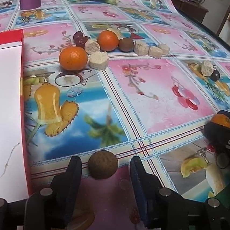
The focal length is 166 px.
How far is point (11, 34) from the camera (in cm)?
20.1
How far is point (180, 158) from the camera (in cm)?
15.0
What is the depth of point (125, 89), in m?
0.20
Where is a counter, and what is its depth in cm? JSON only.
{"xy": [161, 86], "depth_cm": 21.5}
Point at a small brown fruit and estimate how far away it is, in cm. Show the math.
Pixel: (102, 164)
Edge pixels: (87, 165), (118, 165)
Apparent span = 118 - 87 = 31 px
Real span ≈ 2.5 cm
Depth = focal length * real span / apparent span = 166 * 2.5 / 31 = 13.4 cm
